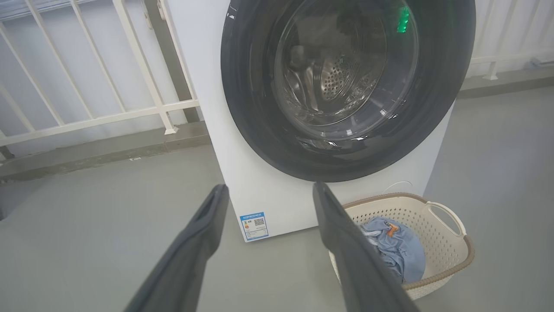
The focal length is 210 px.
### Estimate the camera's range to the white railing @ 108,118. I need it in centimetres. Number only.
100.4

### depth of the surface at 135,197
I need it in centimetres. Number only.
83.9

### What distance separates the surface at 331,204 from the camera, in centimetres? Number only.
8.7

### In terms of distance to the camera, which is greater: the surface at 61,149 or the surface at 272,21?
surface at 61,149

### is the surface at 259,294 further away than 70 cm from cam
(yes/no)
No.

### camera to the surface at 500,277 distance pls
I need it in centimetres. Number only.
46.1

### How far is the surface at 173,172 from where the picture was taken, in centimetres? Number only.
95.3

